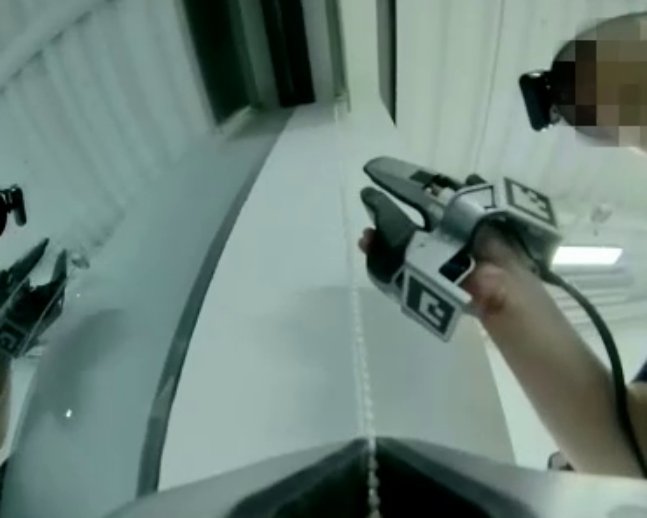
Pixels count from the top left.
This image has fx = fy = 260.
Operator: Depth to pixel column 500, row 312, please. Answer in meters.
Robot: Its depth is about 0.162 meters.
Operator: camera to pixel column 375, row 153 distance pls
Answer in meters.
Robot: It's about 0.594 meters away.
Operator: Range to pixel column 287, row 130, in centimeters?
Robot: Pixel column 287, row 130 sits about 81.2 centimeters away.
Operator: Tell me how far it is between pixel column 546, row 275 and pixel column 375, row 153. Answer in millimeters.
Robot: Best guess: 497 millimeters.
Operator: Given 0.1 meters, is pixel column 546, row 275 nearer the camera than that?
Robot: No.
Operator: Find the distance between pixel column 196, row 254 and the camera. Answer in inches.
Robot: The camera is 15.9 inches from pixel column 196, row 254.
